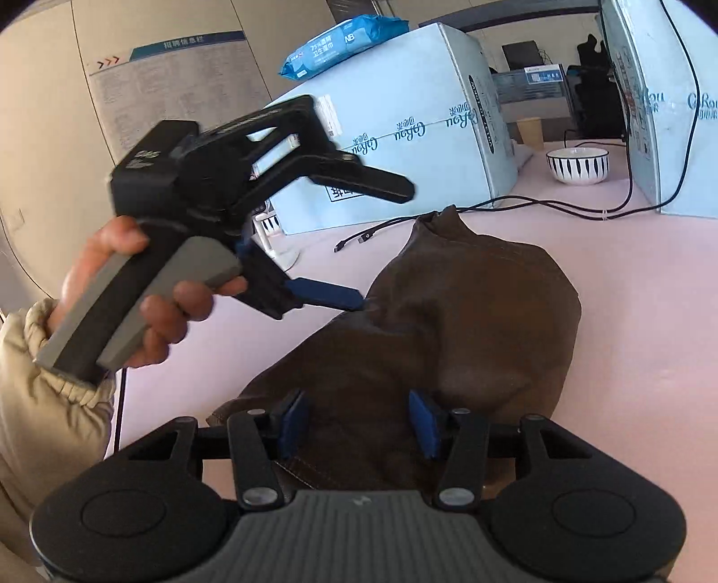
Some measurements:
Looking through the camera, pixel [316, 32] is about 2135 mm away.
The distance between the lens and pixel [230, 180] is 162 mm.
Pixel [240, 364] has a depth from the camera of 310 mm.
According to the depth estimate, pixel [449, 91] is 350 mm from the camera.
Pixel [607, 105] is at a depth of 1845 mm.
